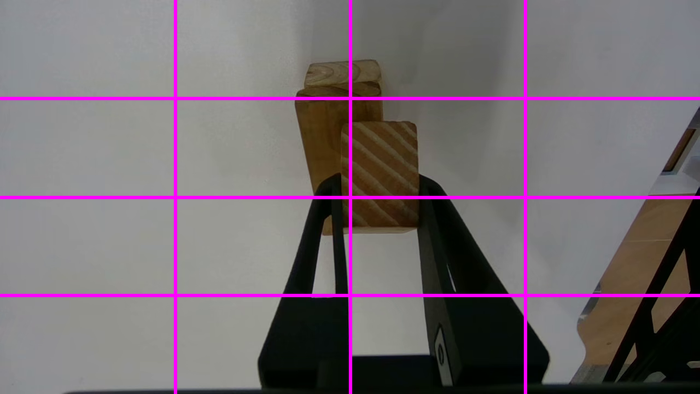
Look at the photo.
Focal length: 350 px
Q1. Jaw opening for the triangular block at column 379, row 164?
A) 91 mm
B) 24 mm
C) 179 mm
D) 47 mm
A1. B

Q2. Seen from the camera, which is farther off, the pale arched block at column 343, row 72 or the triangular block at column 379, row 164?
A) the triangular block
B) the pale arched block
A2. B

